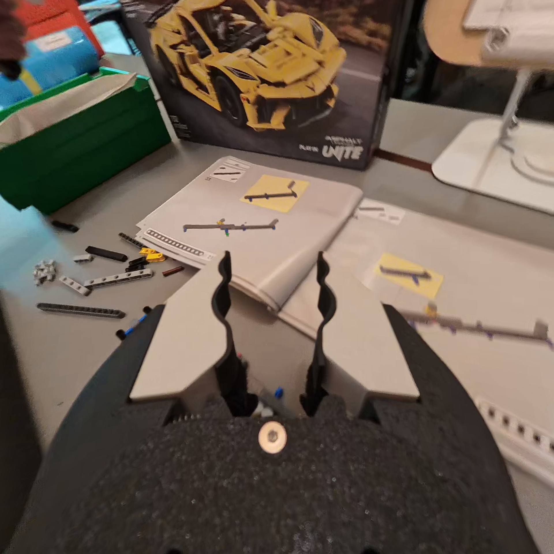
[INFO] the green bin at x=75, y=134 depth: 36.1 centimetres
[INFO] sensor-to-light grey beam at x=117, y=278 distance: 28.1 centimetres
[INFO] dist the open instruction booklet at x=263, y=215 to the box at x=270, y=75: 17.8 centimetres
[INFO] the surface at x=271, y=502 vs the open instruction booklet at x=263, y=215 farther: The open instruction booklet at x=263, y=215
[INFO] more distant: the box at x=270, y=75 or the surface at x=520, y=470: The box at x=270, y=75
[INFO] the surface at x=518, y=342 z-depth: 18.1 centimetres
